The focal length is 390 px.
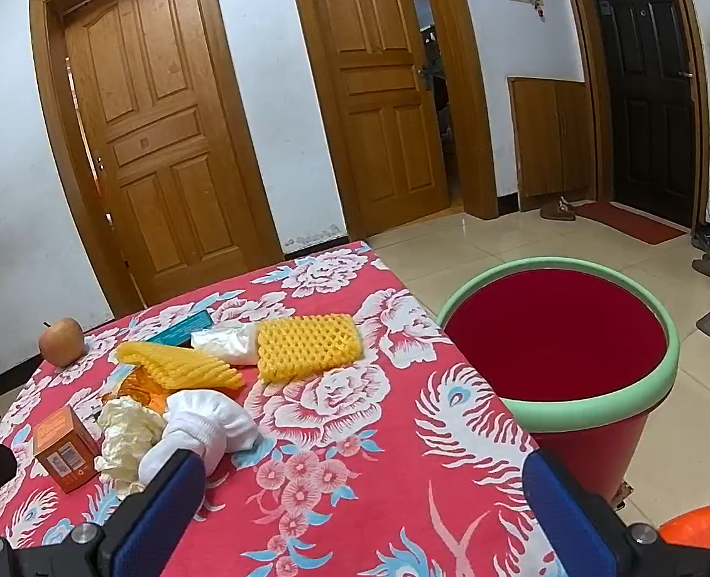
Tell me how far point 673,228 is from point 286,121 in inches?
91.83

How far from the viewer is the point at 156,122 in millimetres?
1745

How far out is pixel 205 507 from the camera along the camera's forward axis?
0.191 m

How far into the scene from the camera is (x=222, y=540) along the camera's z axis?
0.555 feet

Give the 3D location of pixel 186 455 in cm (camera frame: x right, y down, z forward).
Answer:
(-5.0, 4.8, 9.9)

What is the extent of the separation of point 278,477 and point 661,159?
2.802 meters

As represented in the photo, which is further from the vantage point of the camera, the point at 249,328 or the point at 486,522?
the point at 249,328

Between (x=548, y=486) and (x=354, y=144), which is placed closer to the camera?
(x=548, y=486)

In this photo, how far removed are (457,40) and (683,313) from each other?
6.038ft

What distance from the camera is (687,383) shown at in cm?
77.9

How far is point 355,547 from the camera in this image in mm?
157

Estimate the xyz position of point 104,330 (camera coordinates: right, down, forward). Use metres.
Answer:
(-0.386, 0.052, 0.502)

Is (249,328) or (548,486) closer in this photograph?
(548,486)

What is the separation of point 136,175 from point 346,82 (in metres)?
1.269

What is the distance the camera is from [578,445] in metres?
0.241

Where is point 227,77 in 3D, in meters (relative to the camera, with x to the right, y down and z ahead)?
(-0.600, -1.028, 1.583)

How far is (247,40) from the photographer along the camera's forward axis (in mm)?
1539

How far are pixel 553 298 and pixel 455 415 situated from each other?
0.861 ft

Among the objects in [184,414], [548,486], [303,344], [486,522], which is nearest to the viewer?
[548,486]

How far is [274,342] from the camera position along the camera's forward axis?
0.306 metres

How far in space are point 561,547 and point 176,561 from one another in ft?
0.642

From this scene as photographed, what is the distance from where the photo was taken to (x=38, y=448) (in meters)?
0.198

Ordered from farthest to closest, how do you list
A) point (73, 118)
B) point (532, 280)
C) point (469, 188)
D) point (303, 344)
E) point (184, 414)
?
point (469, 188) → point (73, 118) → point (532, 280) → point (303, 344) → point (184, 414)
